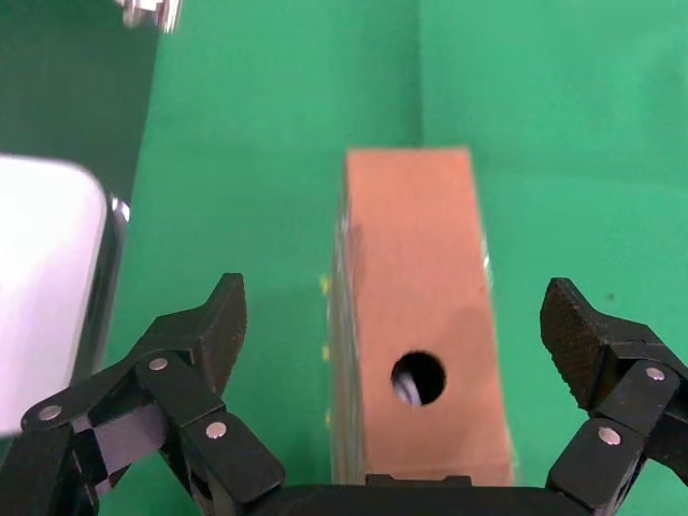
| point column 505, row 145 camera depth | 0.475 metres |
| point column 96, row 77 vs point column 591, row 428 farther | Point column 96, row 77 |
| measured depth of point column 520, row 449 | 0.400 metres |
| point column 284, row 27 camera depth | 0.514 metres |
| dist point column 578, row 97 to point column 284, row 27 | 0.326 metres |
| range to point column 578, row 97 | 0.489 metres |
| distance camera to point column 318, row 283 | 0.443 metres |
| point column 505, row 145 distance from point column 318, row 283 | 0.238 metres |
